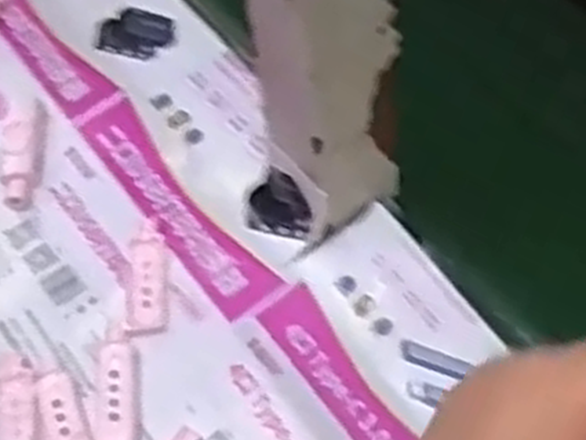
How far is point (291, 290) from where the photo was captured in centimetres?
44.0

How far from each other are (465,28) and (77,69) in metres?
0.20

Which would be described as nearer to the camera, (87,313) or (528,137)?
(87,313)

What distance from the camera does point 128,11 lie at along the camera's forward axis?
1.766 feet

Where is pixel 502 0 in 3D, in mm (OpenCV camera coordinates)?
(111, -116, 534)

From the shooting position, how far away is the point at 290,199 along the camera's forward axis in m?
0.45

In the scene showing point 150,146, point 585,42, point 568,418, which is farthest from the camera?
point 585,42

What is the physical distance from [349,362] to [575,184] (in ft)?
0.65

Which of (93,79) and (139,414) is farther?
(93,79)

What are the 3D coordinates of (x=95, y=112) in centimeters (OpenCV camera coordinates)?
(-9.2, -5.1, 50.3)

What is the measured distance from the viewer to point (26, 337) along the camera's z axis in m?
0.44

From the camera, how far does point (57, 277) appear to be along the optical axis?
45.5cm

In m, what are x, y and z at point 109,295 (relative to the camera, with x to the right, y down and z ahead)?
(-0.077, 0.032, 0.449)

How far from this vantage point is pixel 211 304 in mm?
441

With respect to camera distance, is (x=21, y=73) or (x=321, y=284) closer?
(x=321, y=284)

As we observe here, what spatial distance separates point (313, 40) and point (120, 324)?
6.24 inches

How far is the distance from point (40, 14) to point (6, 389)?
0.21 meters

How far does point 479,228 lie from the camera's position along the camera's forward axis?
550 millimetres

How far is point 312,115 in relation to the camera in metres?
0.38

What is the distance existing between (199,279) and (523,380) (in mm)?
185

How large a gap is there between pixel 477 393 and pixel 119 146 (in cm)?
24.6

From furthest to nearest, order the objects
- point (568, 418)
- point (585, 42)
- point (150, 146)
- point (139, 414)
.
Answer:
1. point (585, 42)
2. point (150, 146)
3. point (139, 414)
4. point (568, 418)

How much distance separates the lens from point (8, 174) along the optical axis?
479mm
